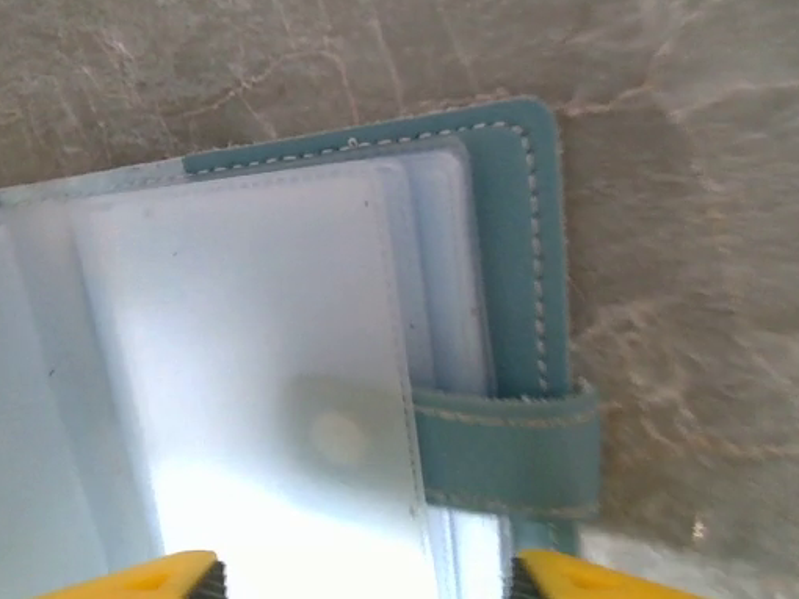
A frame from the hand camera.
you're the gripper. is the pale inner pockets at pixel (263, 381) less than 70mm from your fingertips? Yes.
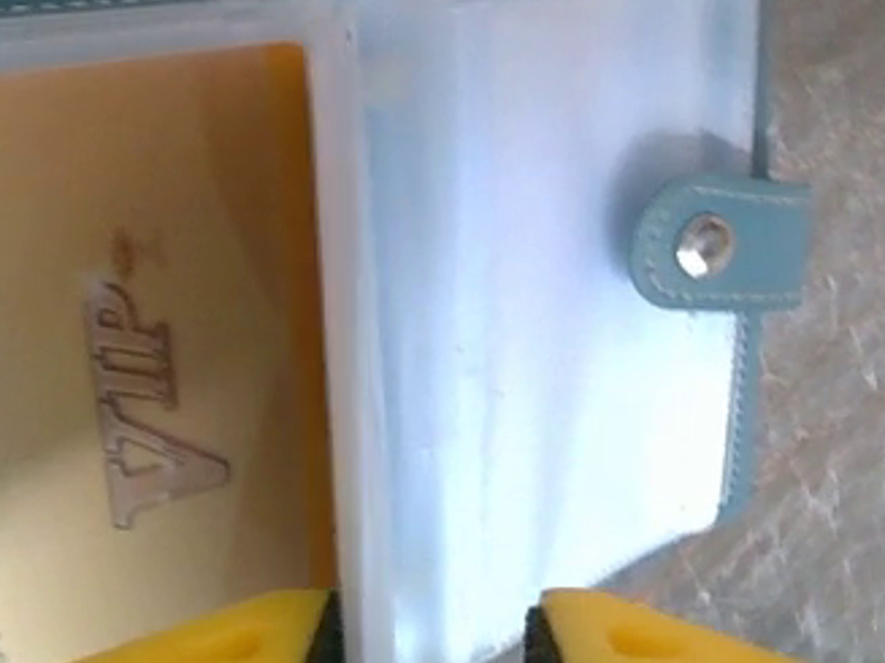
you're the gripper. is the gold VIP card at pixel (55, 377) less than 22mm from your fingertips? No.
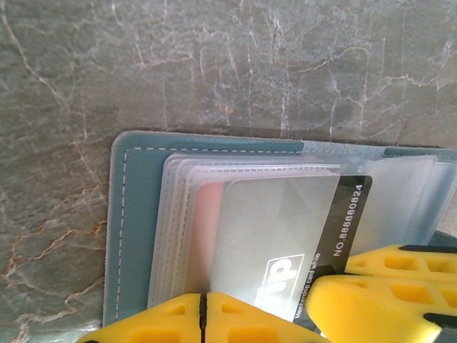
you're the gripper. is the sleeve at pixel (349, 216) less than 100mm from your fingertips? Yes.
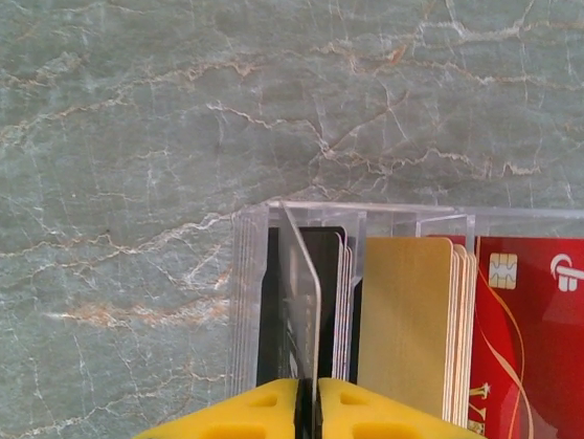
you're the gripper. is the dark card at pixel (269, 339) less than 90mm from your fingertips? Yes.
